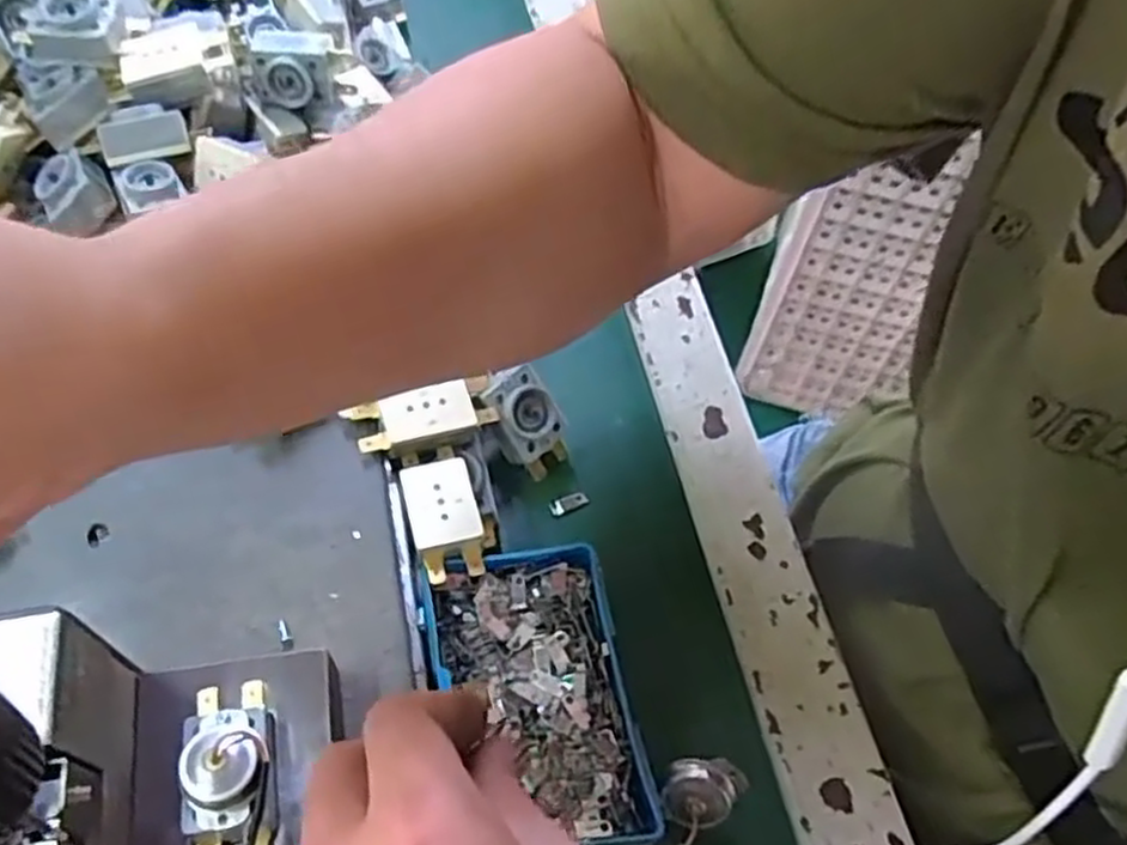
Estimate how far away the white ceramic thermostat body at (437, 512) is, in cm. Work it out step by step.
Endpoints: (446, 457), (475, 574)
Actual span ≈ 4.9 cm
Apparent span = √((475 - 446)² + (574 - 457)²) = 121 px
Focal length ≈ 860 px
Distance = focal length · actual span / apparent span = 860 · 4.9 / 121 = 34.8 cm
